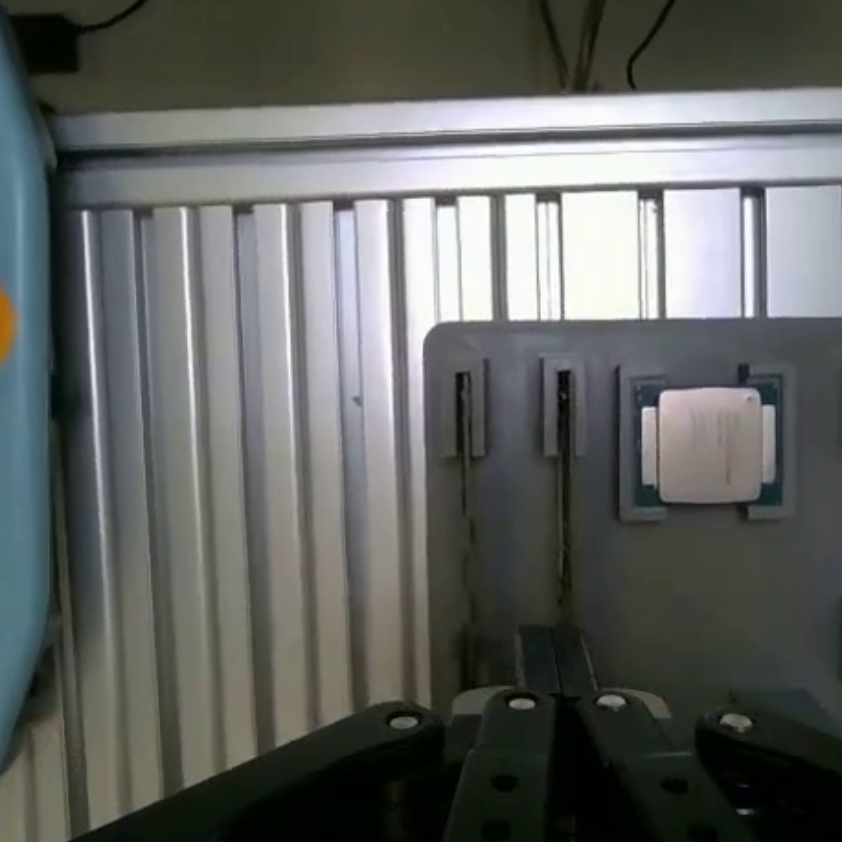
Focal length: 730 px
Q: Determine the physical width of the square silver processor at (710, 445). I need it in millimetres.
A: Edge to edge, the square silver processor at (710, 445) spans 42 mm.
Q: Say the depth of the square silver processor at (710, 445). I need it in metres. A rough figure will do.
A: From the lens, the square silver processor at (710, 445) is about 0.26 m away.
